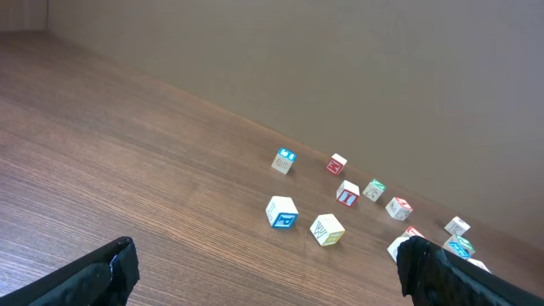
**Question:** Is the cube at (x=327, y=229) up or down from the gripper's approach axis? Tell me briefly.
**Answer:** You'd move down.

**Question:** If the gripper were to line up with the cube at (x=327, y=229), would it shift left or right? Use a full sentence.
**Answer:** With respect to the fingers, the cube at (x=327, y=229) is located on the right.

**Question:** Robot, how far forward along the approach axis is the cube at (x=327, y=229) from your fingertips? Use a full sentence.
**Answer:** Along the gripper's pointing direction, the cube at (x=327, y=229) lies ahead of the fingertips by 0.213 m.

